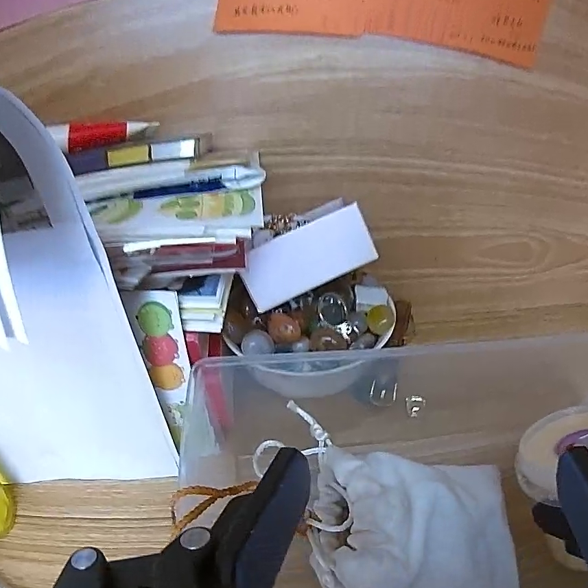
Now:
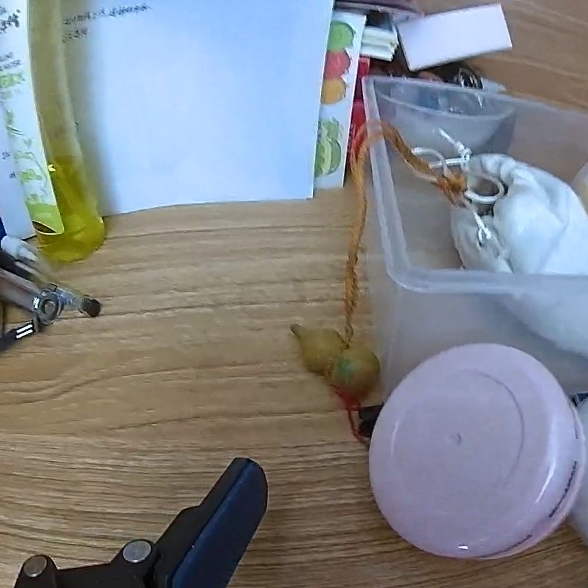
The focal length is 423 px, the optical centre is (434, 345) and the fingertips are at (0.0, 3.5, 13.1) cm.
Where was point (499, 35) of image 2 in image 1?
[361, 247]
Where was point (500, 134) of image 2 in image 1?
[375, 370]
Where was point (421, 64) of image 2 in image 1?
[271, 304]
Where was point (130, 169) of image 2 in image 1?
[18, 447]
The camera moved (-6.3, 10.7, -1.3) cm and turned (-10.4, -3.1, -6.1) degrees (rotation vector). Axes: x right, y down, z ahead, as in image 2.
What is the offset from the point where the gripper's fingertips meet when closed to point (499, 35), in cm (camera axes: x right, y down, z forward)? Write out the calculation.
Same point in image 1: (361, 247)
Lens distortion: too large to triangulate
Depth: about 21.8 cm
Right of the camera: about 4.2 cm
Down from the camera: about -20.1 cm
Offset = (right, down, depth) - fingertips = (4.2, -20.1, 21.8) - (0.0, 3.5, 13.1) = (4.2, -23.6, 8.7) cm
Would closing now pinch that exact spot? no
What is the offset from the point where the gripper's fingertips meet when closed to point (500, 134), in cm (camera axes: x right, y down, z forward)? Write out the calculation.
Same point in image 1: (375, 370)
Lens distortion: too large to triangulate
Depth: about 23.4 cm
Right of the camera: about 4.0 cm
Down from the camera: about -12.9 cm
Offset = (right, down, depth) - fingertips = (4.0, -12.9, 23.4) - (0.0, 3.5, 13.1) = (4.0, -16.4, 10.3) cm
Would closing now pinch that exact spot? no
